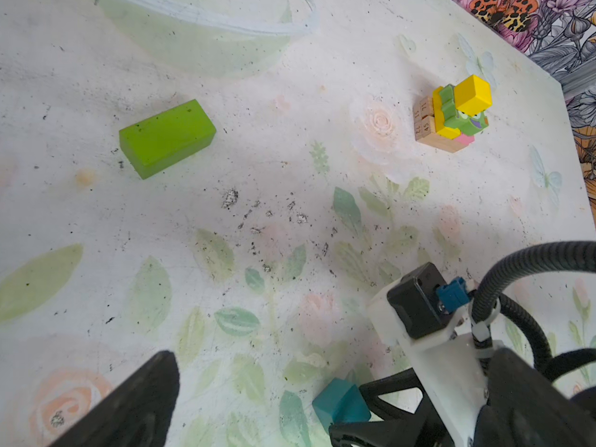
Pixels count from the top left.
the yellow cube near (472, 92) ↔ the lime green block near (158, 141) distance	33 centimeters
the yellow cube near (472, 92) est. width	4 centimeters
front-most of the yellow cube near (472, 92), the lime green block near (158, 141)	the lime green block
